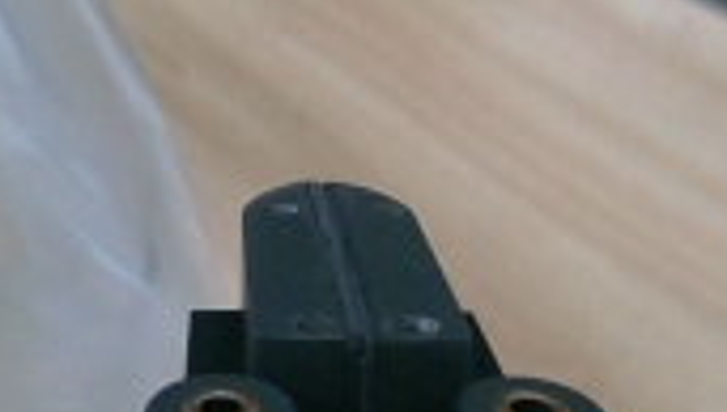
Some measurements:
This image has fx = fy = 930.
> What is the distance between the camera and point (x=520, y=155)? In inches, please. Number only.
13.9
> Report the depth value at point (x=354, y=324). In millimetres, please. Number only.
82
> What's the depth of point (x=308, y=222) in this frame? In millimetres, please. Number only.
107
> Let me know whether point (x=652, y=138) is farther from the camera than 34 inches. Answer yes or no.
no
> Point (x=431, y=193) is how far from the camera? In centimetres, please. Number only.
34.0
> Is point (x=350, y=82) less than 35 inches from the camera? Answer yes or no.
yes
